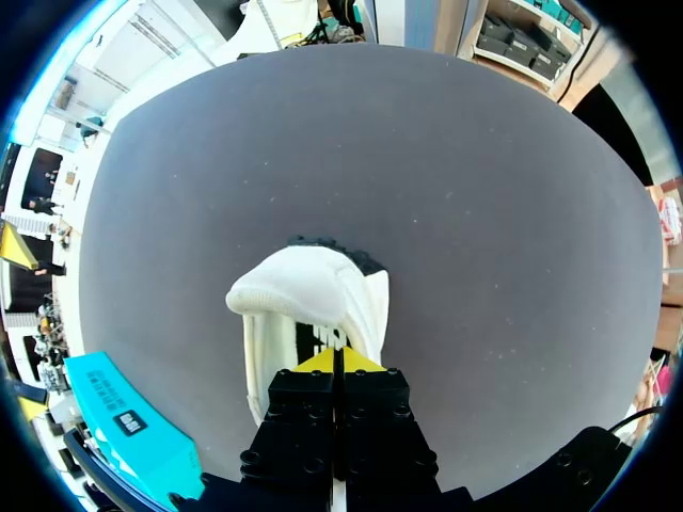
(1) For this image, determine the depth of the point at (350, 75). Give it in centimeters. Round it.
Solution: The depth is 21 cm.
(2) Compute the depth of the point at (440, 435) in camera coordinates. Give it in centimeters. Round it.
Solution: Around 17 cm.
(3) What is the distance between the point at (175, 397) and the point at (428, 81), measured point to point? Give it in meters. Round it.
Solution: Close to 0.55 m.
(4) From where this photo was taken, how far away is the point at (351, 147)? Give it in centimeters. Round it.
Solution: Depth: 20 cm.
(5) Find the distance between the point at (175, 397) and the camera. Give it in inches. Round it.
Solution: Depth: 9 in.
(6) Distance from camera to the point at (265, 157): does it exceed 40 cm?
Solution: No.
